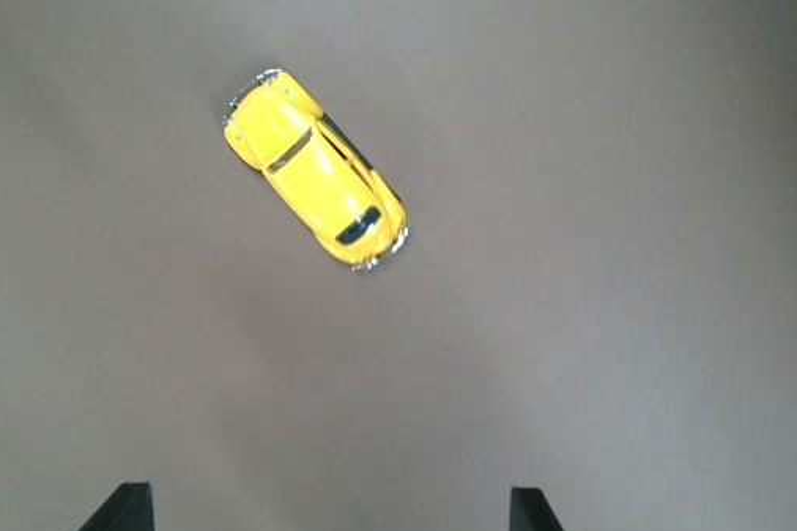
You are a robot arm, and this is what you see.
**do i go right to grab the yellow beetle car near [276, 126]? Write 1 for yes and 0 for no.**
0

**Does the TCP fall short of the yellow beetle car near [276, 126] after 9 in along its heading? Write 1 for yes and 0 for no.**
0

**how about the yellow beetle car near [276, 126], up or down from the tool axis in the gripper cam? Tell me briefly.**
Should be up.

